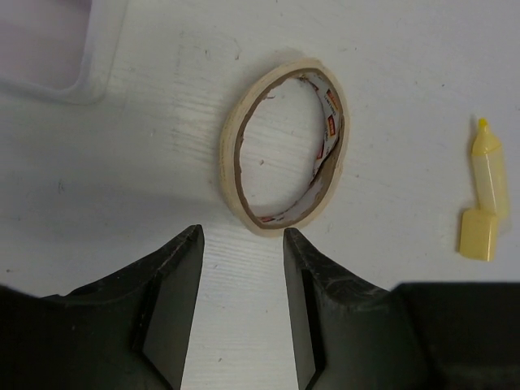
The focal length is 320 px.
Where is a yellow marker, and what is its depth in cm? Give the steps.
Location: (486, 153)
Edge pixels: (482, 118), (495, 214)
Size in the image = sqrt((495 - 482)**2 + (214 - 118)**2) = 97 px
True size ~ 8.0 cm
Distance = focal length * true size / size in the image = 320 * 8.0 / 97 = 26.4 cm
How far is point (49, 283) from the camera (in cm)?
17.5
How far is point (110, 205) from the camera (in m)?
0.177
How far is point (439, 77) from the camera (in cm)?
23.0
